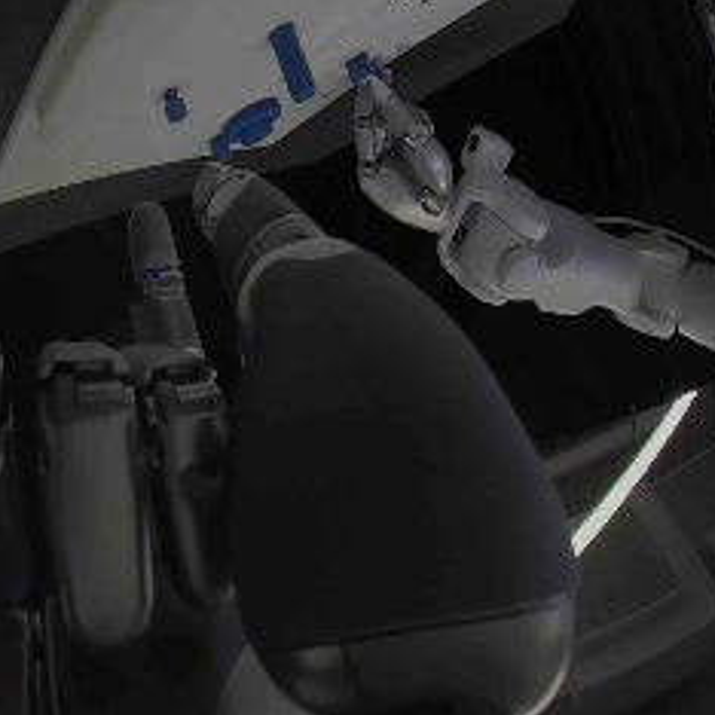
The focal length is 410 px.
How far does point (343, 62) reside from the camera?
0.308 metres

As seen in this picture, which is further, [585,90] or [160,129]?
[585,90]

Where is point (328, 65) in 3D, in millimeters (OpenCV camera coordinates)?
(-16, -185, 297)

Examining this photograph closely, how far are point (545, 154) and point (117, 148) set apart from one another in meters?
1.145

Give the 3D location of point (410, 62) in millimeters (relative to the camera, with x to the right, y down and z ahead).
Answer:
(77, -281, 454)

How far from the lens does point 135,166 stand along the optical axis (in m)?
0.294

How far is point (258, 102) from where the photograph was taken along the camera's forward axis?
0.318 metres

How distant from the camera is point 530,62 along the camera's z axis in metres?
1.028

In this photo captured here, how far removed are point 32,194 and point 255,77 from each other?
0.184 meters

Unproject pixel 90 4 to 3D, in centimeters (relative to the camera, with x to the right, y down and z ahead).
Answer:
(-9.4, -10.5, 10.7)

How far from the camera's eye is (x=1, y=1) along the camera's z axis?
8.4 centimetres

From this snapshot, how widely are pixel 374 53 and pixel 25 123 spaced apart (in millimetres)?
286

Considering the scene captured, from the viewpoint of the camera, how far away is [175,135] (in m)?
0.281

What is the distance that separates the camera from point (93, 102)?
0.517 ft

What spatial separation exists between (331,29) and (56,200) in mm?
256

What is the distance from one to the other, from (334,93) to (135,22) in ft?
1.079

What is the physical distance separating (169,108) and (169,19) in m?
0.069

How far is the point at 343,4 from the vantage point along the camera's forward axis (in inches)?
8.42

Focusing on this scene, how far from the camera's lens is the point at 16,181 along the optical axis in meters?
0.197
